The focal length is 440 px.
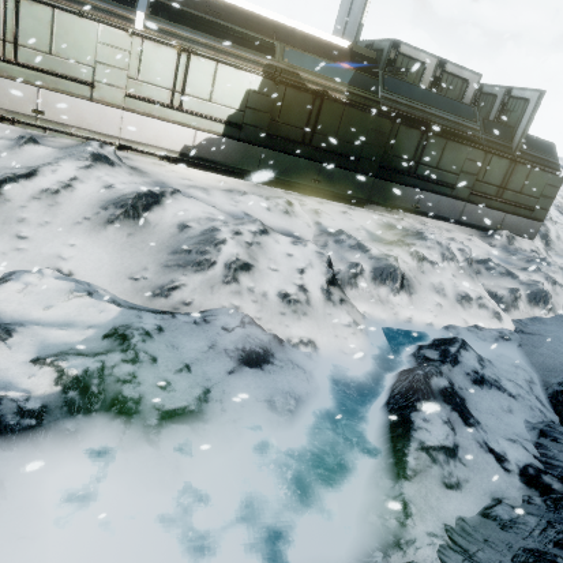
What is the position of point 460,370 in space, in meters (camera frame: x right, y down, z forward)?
(3.12, 1.54, 7.32)

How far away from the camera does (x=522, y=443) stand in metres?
6.04

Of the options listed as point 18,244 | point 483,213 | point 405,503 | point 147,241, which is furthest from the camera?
point 483,213

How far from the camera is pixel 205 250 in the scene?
7917 millimetres

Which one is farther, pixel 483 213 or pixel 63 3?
pixel 483 213

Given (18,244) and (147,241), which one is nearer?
(18,244)

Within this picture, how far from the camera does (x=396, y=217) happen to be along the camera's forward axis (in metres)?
13.9

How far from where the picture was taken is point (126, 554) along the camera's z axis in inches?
157

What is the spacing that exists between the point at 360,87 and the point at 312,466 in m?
11.1

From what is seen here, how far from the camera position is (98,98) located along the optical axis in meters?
11.2

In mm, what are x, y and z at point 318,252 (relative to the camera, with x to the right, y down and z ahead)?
(789, -597, 8909)

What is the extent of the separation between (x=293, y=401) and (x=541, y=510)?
3205mm

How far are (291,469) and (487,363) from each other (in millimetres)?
4763

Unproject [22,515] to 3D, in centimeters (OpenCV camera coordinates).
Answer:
(-215, 197, 401)

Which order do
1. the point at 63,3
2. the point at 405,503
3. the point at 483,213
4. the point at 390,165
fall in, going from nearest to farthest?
the point at 405,503, the point at 63,3, the point at 390,165, the point at 483,213

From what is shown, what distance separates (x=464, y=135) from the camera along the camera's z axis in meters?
13.6

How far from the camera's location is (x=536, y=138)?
1490cm

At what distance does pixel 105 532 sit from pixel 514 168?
15040 millimetres

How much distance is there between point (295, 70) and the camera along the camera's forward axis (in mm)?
12108

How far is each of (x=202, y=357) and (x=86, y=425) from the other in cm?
168

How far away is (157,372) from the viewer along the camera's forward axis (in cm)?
551

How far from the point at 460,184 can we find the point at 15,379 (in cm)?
1328

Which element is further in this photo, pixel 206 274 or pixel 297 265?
pixel 297 265
